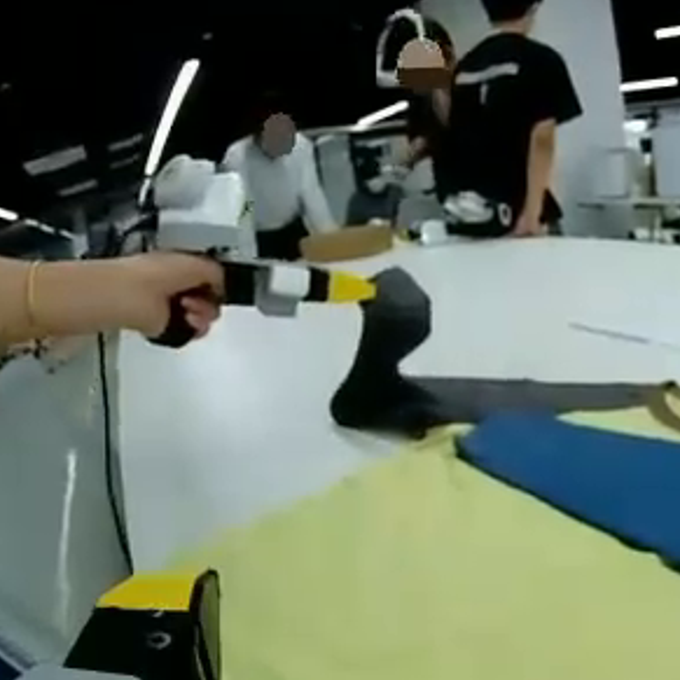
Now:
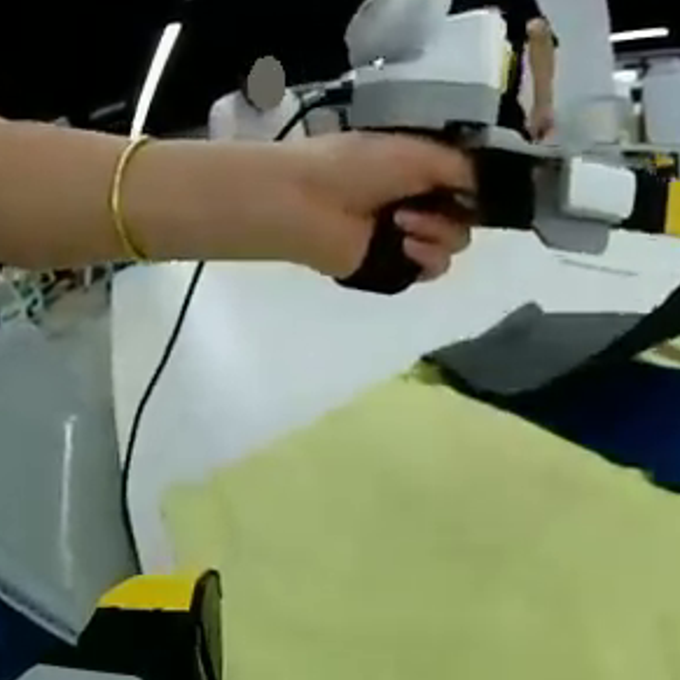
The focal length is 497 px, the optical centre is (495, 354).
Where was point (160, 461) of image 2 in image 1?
[162, 525]
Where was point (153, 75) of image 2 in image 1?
[169, 112]
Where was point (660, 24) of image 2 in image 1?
[669, 74]
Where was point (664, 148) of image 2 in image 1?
[674, 201]
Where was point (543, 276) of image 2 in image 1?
[551, 343]
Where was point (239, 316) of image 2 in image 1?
[247, 369]
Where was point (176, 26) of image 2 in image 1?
[194, 63]
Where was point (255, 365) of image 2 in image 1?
[263, 424]
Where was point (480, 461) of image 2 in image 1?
[490, 540]
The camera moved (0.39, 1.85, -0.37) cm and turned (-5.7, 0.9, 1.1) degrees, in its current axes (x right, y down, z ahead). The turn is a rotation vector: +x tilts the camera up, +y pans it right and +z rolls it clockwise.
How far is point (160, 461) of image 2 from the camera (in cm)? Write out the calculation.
Match in image 1: (162, 525)
Lens distortion: too large to triangulate
Depth by eye ≈ 33.9 cm
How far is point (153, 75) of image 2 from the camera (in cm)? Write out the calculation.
Match in image 1: (169, 112)
Lens distortion: too large to triangulate
Depth by eye ≈ 307.7 cm
